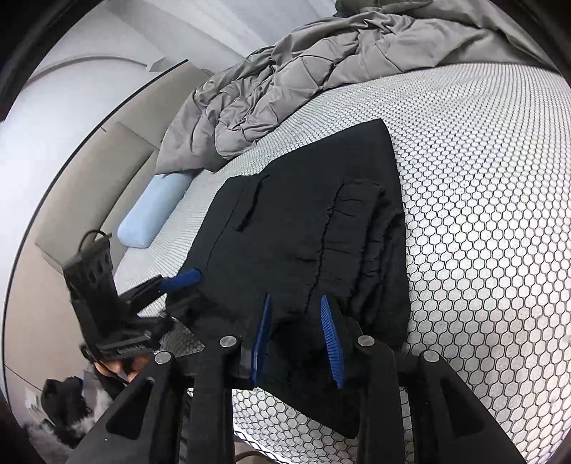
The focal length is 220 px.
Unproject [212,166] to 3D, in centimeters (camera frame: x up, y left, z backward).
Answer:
(26.0, 26.7, -66.1)

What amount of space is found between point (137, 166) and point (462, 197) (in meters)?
1.51

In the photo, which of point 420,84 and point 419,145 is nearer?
point 419,145

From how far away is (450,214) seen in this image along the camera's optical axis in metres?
0.13

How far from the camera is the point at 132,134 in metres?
1.03

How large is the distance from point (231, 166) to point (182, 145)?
0.36 metres

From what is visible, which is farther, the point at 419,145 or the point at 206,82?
the point at 206,82

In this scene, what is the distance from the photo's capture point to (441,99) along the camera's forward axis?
0.658ft

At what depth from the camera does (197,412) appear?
4.2 cm

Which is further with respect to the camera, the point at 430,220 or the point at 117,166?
the point at 117,166

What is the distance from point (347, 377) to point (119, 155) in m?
1.56

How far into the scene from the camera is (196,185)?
73.6 cm

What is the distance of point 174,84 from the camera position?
4.079 ft

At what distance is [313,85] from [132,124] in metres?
1.33

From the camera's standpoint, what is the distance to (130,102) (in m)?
1.00

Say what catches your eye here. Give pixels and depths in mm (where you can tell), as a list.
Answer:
- light blue pillow (153, 213): 787 mm
- pants (303, 221)

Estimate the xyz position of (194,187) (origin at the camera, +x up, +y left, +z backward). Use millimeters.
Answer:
(212, 363, -733)

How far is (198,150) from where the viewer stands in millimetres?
712
